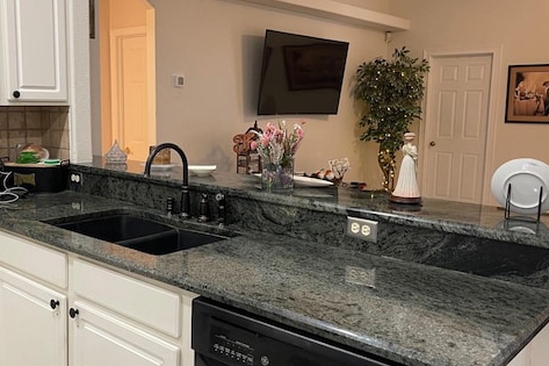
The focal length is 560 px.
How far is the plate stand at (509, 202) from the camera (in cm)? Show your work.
Edges: (510, 183), (510, 220)
True size ≈ 11.3 cm
Size in pixels = 220 - 183 = 37 px
Depth = focal length * true size / size in pixels = 560 * 11.3 / 37 = 171.0 cm
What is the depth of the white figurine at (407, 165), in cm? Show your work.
Edges: (413, 132), (405, 204)
True size ≈ 24.9 cm
Size in pixels = sqrt((413 - 405)^2 + (204 - 132)^2) = 72 px
Depth = focal length * true size / size in pixels = 560 * 24.9 / 72 = 193.7 cm
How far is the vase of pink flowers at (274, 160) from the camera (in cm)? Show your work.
Edges: (278, 121), (277, 190)
True size ≈ 27.9 cm
Size in pixels = sqrt((278 - 277)^2 + (190 - 121)^2) = 69 px
Depth = focal length * true size / size in pixels = 560 * 27.9 / 69 = 226.4 cm
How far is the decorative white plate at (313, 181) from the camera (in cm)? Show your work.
Edges: (292, 179), (334, 185)
True size ≈ 17.8 cm
Size in pixels = sqrt((334 - 292)^2 + (185 - 179)^2) = 42 px
Depth = focal length * true size / size in pixels = 560 * 17.8 / 42 = 237.3 cm
